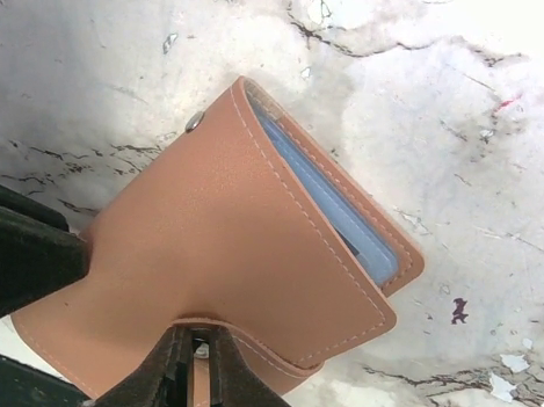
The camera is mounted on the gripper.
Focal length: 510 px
does the tool need to go right to center on the card holder seen at (245, 241)
Answer yes or no.
=> Yes
How far must I push the gripper forward so the fingertips line up with the card holder seen at (245, 241)? Answer in cm. Just the number.
=> 0.8
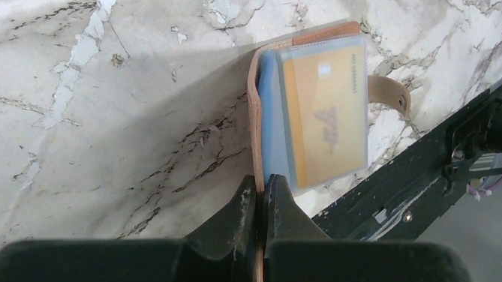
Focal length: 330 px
does the tool need to go right to center on the gold plastic credit card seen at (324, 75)
Answer yes or no.
=> Yes
How far must I push the gripper forward so the fingertips line up with the gold plastic credit card? Answer in cm. Just the number.
=> 7.1
